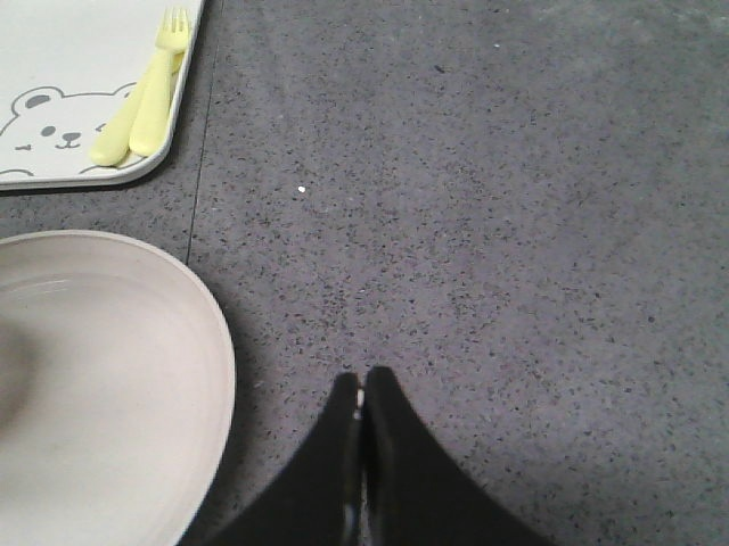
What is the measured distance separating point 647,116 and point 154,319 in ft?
1.110

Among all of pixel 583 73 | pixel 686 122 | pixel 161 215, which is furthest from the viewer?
pixel 583 73

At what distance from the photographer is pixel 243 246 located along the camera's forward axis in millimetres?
320

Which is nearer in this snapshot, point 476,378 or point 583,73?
point 476,378

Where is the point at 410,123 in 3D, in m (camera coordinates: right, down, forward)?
(0.034, -0.093, 0.384)

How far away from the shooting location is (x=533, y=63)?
16.74 inches

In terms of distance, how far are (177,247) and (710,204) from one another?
310mm

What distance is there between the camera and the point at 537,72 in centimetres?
41.8

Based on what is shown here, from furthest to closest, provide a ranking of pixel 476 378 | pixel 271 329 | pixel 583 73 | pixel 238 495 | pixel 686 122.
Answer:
pixel 583 73
pixel 686 122
pixel 271 329
pixel 476 378
pixel 238 495

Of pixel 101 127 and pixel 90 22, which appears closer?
pixel 101 127

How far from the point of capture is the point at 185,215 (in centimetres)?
33.6

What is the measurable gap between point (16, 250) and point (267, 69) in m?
0.222

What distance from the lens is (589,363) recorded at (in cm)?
26.9

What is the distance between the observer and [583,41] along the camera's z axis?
1.448 feet

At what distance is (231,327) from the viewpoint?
288 mm

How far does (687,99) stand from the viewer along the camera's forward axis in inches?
15.48

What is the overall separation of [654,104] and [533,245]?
0.163 m

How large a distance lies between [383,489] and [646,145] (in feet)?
1.167

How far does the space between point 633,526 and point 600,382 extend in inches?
2.44

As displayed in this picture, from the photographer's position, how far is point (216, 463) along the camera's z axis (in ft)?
0.709

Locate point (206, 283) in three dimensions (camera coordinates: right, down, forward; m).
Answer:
(-0.084, 0.013, 0.306)

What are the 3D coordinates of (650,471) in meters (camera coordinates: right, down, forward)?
(0.122, 0.089, 0.237)
